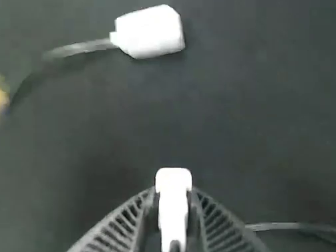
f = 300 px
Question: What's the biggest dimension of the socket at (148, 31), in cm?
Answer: 6.7 cm

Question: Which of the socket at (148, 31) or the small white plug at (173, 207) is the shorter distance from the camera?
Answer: the small white plug

